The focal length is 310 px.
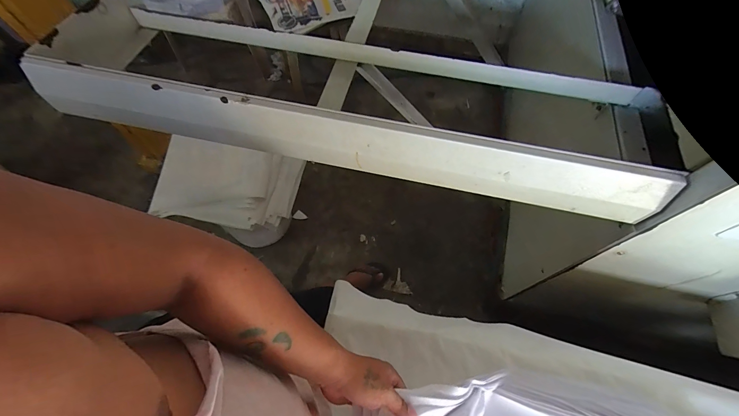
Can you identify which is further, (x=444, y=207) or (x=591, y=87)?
(x=444, y=207)

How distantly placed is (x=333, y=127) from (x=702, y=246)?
62.4 cm

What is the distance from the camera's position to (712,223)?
44.9cm

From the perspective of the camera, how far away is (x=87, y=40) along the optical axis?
2.059 ft

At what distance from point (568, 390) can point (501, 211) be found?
78.7cm

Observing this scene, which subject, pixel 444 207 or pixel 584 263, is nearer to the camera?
pixel 584 263

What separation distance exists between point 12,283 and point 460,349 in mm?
516

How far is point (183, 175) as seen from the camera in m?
0.865

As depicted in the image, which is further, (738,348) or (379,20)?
(379,20)

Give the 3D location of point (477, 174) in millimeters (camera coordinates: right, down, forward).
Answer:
(177, -54, 508)

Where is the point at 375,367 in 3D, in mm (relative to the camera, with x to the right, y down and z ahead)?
(7, 197, 381)

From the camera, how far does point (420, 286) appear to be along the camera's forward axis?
118.3 centimetres

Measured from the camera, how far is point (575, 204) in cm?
51.3

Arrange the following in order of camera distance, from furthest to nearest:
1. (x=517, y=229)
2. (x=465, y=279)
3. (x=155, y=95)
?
(x=465, y=279) → (x=517, y=229) → (x=155, y=95)

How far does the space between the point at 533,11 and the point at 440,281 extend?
4.921 feet

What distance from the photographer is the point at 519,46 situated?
1777 millimetres

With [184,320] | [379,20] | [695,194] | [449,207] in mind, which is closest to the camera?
[184,320]

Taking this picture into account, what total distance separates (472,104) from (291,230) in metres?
1.154

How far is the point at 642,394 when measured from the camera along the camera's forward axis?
47.9 cm

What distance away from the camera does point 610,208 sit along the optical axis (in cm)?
50.6

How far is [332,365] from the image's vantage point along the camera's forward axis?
35.9cm

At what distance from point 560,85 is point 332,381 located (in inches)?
27.00

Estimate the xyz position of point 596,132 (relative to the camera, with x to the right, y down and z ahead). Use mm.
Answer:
(534, -177, 730)
